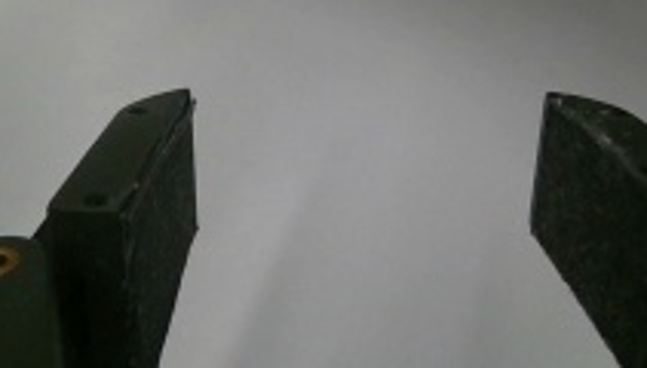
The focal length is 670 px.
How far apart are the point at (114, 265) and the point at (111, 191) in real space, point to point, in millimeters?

8 millimeters

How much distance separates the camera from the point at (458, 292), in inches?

8.0 inches

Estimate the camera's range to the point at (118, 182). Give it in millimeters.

77 millimeters

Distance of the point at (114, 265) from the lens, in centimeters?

7.3 centimeters

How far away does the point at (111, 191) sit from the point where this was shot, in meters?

0.075 meters

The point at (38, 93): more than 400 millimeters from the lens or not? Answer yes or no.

No

